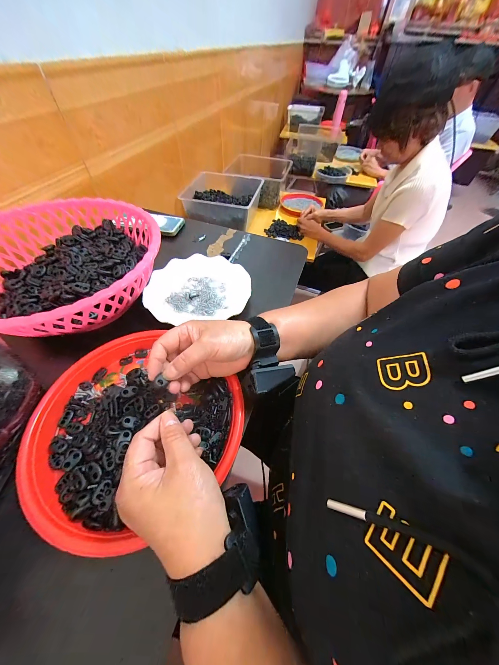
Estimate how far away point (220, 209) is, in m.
0.942
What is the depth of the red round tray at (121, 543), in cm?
27.3
